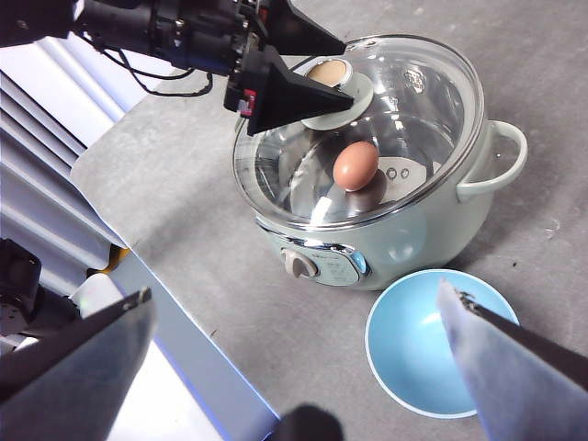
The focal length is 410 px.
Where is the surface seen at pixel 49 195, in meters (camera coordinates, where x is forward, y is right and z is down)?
(1.606, -0.973, -0.093)

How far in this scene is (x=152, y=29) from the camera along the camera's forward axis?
29.7 cm

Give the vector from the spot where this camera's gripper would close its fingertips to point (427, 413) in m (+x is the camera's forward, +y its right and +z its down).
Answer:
(0.181, 0.095, 0.121)

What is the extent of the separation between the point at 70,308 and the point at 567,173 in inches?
24.89

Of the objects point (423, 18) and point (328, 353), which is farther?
point (423, 18)

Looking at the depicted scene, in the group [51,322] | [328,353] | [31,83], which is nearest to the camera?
[328,353]

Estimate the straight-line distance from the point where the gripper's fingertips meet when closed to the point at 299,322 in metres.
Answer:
0.328

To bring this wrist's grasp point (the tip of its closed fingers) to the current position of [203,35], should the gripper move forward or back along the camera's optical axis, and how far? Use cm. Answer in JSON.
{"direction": "forward", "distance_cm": 16.9}

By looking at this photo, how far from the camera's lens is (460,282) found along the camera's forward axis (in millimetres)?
360

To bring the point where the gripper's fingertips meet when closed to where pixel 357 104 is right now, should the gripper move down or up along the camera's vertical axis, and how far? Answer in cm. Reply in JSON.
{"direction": "up", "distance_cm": 12.3}

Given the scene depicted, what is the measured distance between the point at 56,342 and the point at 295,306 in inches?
15.03

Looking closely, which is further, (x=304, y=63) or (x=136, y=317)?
(x=304, y=63)

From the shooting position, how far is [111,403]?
0.342 feet

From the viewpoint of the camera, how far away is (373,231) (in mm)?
334

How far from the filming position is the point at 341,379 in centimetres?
39.9

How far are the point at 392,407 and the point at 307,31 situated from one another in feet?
1.144

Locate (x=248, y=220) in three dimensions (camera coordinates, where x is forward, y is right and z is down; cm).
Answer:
(56.5, -7.2, 0.1)

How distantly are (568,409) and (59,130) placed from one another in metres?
1.725

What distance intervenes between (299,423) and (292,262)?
293 mm

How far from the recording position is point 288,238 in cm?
37.1

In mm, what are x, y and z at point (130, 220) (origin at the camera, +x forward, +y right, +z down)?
(658, -271, 3)

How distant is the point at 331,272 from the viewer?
0.382 meters

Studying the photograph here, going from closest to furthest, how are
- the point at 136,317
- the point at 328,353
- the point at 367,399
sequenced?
the point at 136,317, the point at 367,399, the point at 328,353

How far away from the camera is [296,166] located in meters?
0.497

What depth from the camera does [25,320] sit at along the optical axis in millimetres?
497

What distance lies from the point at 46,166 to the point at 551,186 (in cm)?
171.4

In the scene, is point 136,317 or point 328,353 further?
point 328,353
